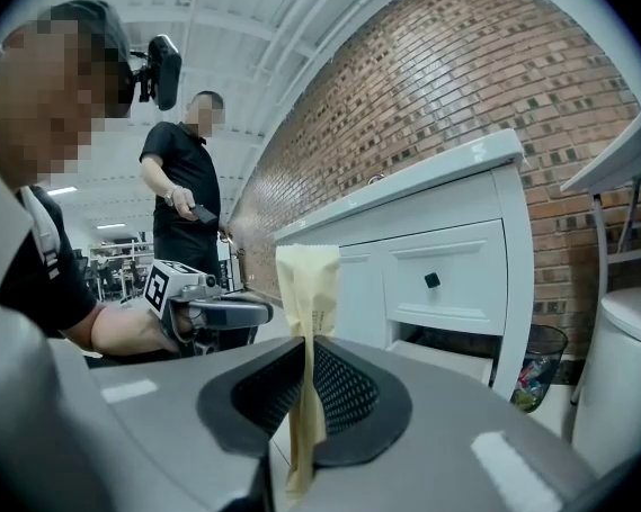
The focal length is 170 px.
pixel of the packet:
(x=308, y=296)
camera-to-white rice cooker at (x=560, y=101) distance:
no white rice cooker in view
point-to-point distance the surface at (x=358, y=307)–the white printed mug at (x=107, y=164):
white printed mug not found
